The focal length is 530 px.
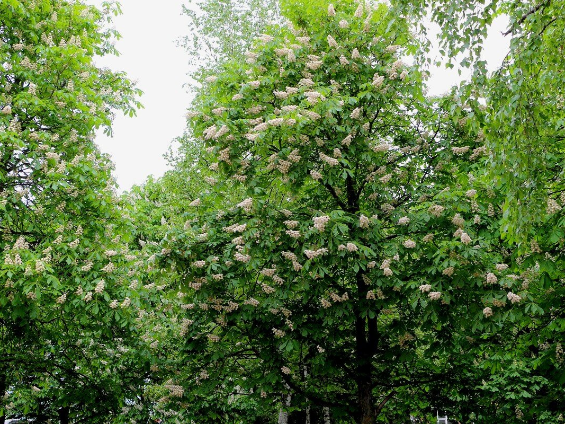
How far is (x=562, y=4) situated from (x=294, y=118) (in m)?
3.84

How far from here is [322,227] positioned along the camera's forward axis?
811 centimetres

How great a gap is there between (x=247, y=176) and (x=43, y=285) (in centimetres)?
371

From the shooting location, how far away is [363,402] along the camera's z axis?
9897 millimetres

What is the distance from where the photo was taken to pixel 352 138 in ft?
31.0

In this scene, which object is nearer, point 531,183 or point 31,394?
point 531,183

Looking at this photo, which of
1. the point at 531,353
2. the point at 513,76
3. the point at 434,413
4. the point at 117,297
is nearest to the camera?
the point at 513,76

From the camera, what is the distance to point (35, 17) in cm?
948

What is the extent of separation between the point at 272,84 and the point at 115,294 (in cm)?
477

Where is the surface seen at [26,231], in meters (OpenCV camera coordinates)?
(-4.40, 0.33, 9.07)

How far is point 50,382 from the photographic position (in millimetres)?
12131

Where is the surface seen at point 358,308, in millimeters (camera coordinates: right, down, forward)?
(1272, 1613, 8923)

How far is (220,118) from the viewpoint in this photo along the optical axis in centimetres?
953

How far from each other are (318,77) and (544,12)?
4077 mm

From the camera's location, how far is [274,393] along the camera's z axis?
36.6 ft

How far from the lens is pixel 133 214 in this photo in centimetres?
984

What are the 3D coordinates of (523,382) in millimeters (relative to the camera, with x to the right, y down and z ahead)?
(5285, 3735, 11795)

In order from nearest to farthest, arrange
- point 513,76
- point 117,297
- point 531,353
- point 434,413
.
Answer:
point 513,76, point 117,297, point 434,413, point 531,353

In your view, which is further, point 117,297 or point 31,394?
point 31,394

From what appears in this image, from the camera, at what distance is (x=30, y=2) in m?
9.35

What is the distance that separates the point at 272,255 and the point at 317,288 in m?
0.90

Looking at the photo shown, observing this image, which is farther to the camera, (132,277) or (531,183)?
(132,277)

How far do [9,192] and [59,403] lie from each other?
15.1 feet
